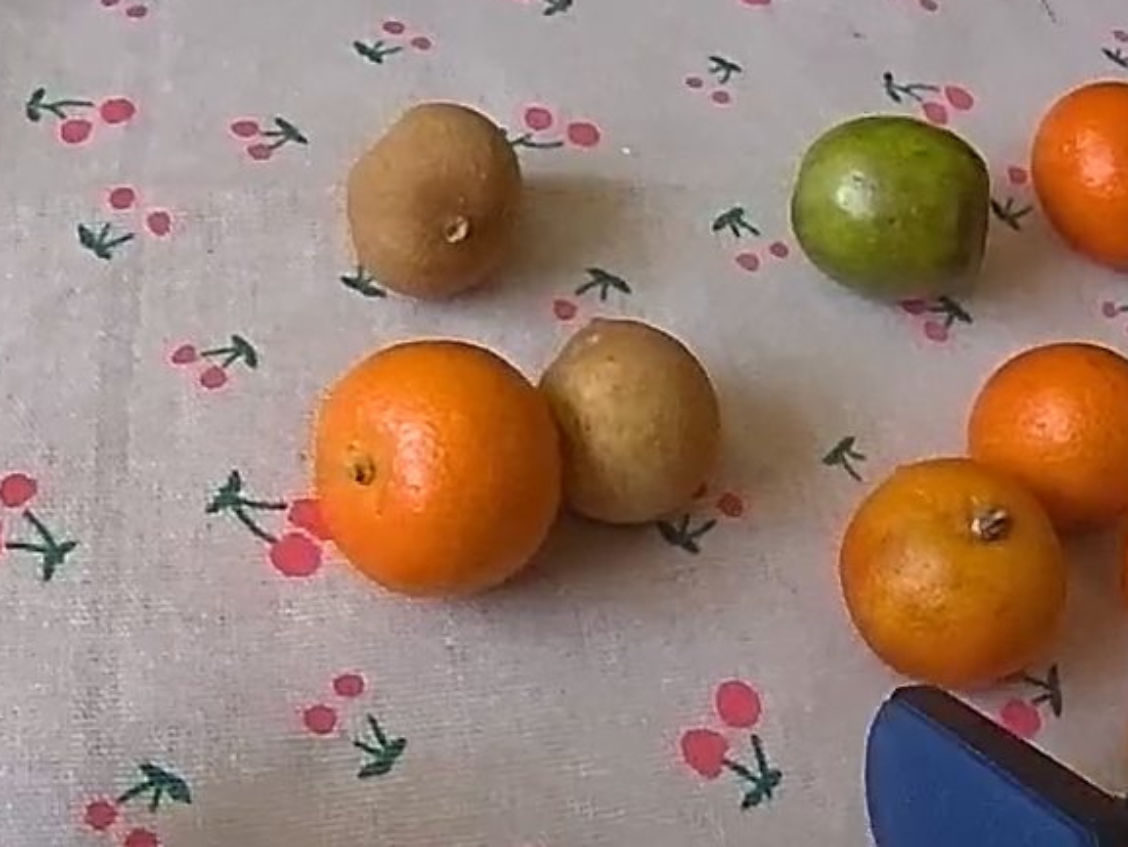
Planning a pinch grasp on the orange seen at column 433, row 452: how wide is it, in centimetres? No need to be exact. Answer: 3 centimetres
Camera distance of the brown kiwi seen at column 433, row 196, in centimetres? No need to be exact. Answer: 21 centimetres
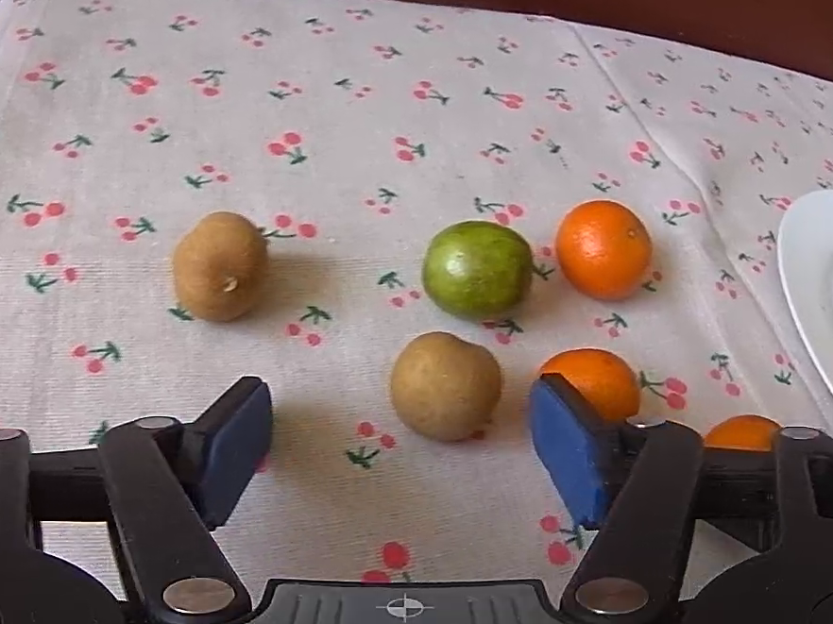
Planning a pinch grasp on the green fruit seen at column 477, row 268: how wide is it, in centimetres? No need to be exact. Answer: 3 centimetres
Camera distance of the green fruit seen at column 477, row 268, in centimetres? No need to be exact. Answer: 19 centimetres
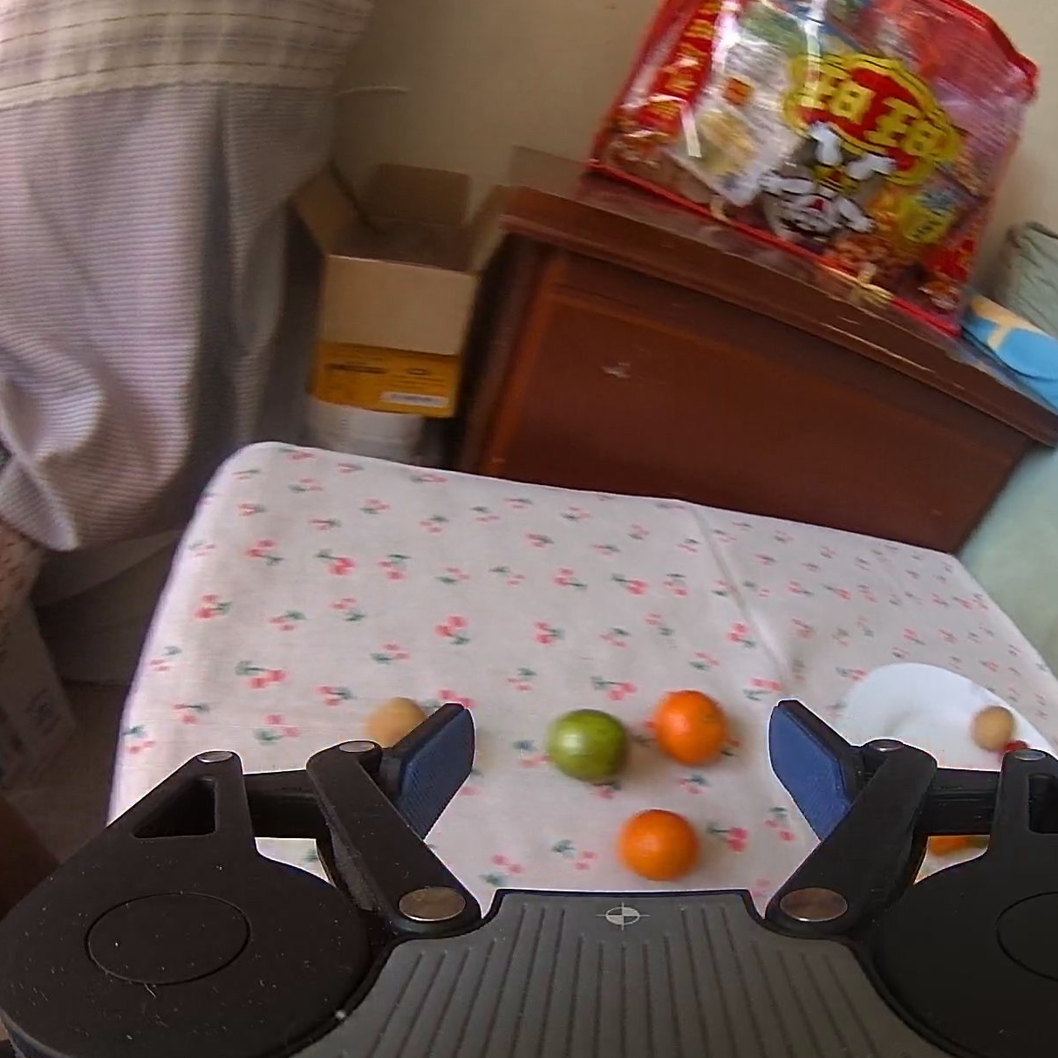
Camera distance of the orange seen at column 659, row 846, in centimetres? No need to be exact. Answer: 22 centimetres
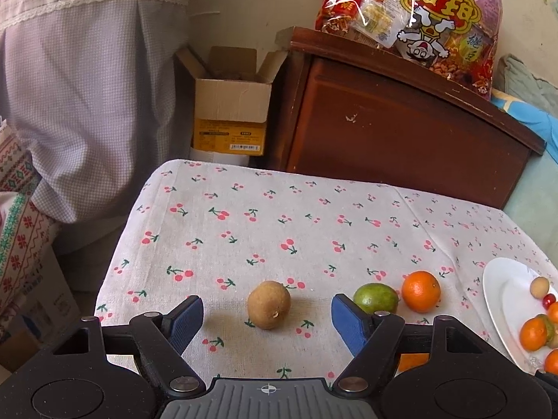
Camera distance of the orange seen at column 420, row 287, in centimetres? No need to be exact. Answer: 19 centimetres
